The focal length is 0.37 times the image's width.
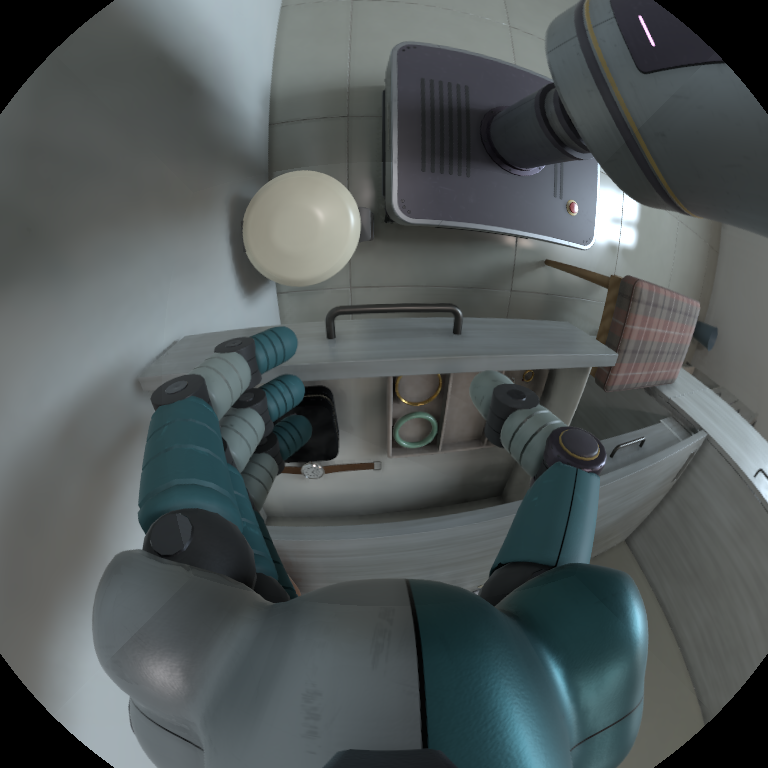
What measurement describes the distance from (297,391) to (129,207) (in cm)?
31.7

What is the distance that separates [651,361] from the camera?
0.623 metres

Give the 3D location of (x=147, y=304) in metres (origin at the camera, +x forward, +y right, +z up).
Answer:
(0.259, -0.298, 0.100)

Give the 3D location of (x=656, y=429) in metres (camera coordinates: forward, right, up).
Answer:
(0.567, 0.828, -0.138)

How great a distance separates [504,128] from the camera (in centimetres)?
39.2

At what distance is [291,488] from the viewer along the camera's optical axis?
484 millimetres

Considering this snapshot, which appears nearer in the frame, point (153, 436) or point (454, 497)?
point (153, 436)

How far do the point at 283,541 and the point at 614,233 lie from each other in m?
1.573

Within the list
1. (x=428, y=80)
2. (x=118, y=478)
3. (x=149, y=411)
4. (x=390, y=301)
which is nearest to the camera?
(x=118, y=478)

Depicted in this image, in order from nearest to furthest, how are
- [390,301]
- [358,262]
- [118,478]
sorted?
1. [118,478]
2. [358,262]
3. [390,301]

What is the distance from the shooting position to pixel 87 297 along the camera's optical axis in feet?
0.510

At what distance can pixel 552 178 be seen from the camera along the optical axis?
0.519m

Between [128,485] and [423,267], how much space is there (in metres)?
0.956

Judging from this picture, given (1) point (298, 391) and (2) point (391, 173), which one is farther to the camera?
(2) point (391, 173)

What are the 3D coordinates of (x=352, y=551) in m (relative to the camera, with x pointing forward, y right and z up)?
(0.379, -0.048, -0.256)

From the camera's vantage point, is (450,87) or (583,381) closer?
(583,381)

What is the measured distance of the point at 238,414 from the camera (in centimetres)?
15.0

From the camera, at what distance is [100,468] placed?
0.554 ft

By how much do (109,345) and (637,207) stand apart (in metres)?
1.796

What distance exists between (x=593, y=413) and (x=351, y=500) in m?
1.151

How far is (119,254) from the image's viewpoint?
7.55 inches

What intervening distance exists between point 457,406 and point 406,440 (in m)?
0.097

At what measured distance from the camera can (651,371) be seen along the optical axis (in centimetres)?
64.6
